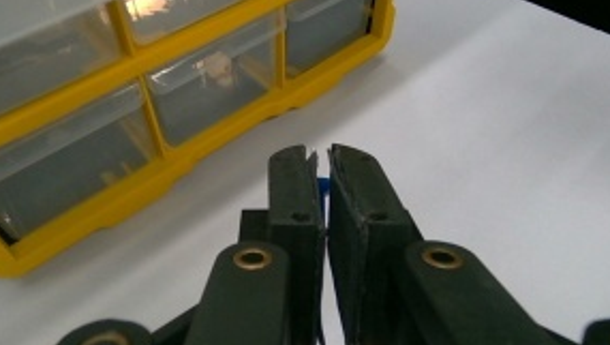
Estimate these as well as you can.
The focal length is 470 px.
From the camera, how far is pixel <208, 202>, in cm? 35.3
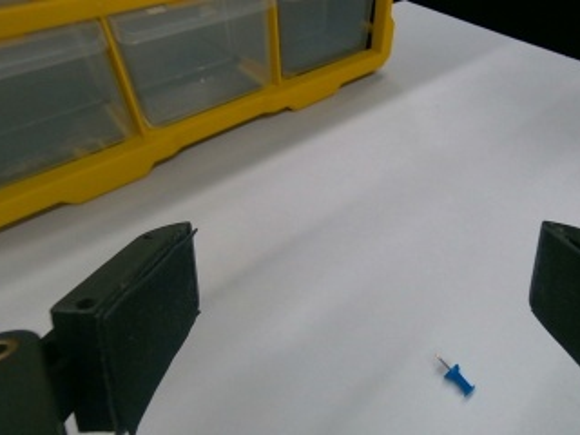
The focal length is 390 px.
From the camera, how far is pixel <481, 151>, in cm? 30.9
